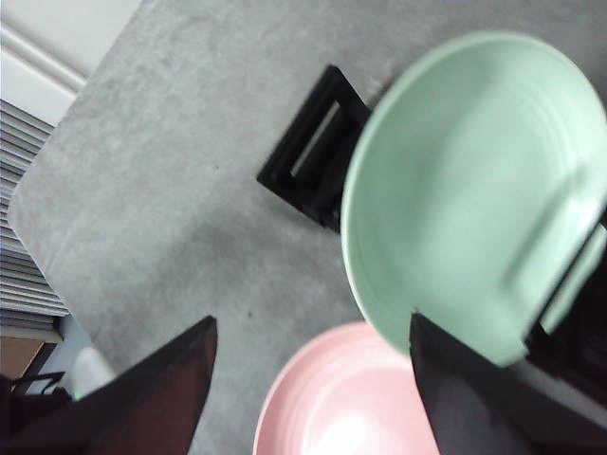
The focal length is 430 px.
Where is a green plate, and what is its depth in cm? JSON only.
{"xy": [475, 191], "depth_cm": 27.6}
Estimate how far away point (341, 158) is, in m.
0.388
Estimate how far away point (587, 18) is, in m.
0.355
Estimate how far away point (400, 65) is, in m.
0.427
